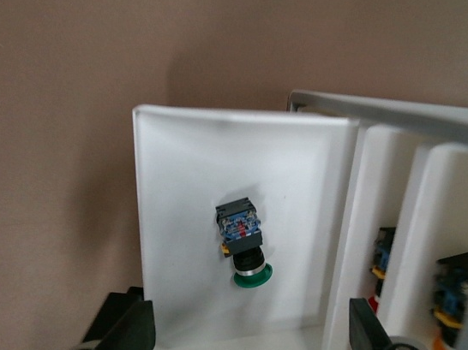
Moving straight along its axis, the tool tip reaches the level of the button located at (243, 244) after 144 mm.
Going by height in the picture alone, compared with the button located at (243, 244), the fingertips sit lower.
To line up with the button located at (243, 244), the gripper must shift left.
